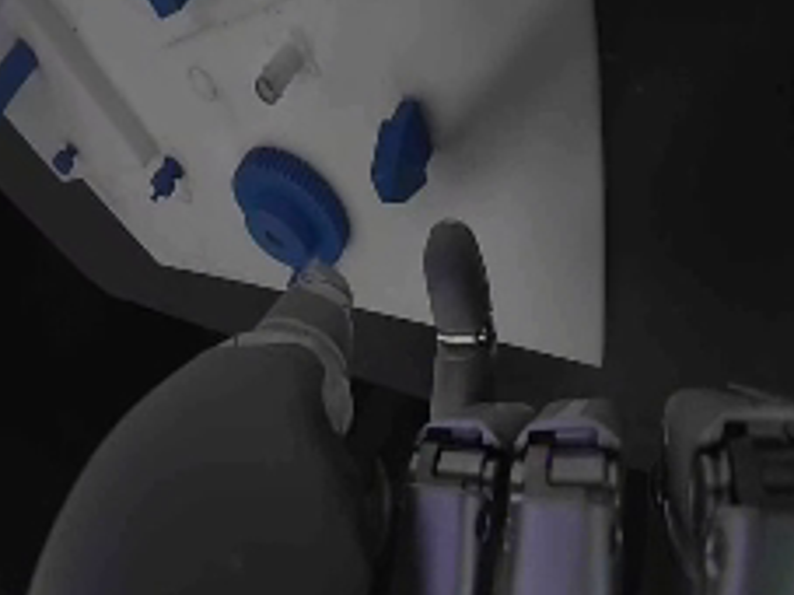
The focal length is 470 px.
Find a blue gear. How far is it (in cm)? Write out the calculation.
Location: (292, 215)
Opposite edges: (242, 164), (336, 258)
Apparent size = sqrt((336 - 242)^2 + (258 - 164)^2) = 133 px
True size: about 5.6 cm
Depth = focal length * true size / apparent size = 470 * 5.6 / 133 = 19.8 cm
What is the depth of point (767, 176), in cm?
10.4
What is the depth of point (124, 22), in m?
0.17
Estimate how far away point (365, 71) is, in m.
0.15
